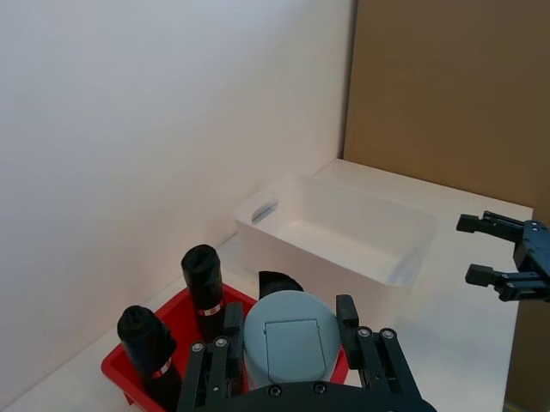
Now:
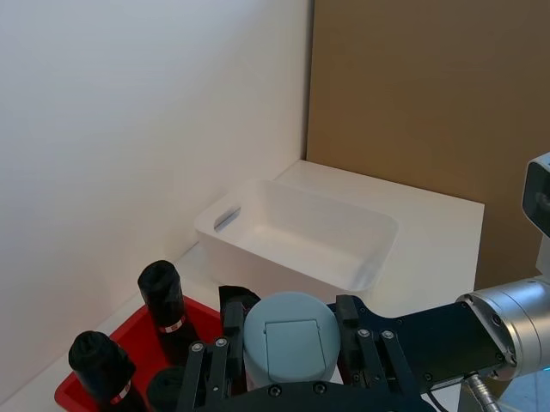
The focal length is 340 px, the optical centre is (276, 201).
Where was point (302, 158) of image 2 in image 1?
[339, 157]
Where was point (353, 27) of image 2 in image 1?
[397, 23]
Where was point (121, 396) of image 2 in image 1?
[162, 372]
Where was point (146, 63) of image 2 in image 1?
[194, 57]
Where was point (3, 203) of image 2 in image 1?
[63, 184]
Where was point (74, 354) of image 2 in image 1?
[122, 326]
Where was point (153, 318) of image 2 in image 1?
[193, 301]
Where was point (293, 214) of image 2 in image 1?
[330, 209]
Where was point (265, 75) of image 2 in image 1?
[306, 72]
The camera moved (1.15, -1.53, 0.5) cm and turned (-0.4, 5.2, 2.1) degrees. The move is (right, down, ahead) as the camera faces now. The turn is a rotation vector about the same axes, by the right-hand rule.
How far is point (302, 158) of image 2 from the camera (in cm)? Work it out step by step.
Same point in image 1: (339, 157)
Lens distortion: small
With the camera's turn undone = (339, 157) rotated by (0.4, -5.2, -2.1) degrees = (306, 153)
Disparity in y = 153 − 158 = -5 px, too small to triangulate
Depth ≈ 101.2 cm
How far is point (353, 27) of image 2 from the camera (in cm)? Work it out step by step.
Same point in image 1: (397, 23)
Lens distortion: small
With the camera's turn undone = (397, 23) rotated by (0.4, -5.2, -2.1) degrees = (357, 21)
Disparity in y = 21 − 27 = -6 px, too small to triangulate
Depth ≈ 77.6 cm
